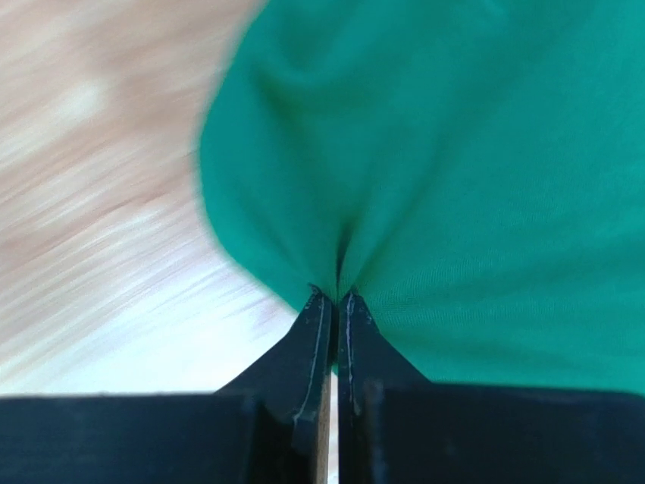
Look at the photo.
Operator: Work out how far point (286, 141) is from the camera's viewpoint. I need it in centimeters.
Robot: Roughly 20.1 cm
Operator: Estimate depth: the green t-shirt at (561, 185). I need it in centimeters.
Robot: Roughly 20.3 cm
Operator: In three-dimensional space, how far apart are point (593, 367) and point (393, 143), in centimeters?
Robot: Roughly 13.6 cm
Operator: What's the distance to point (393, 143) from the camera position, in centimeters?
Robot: Roughly 20.0 cm
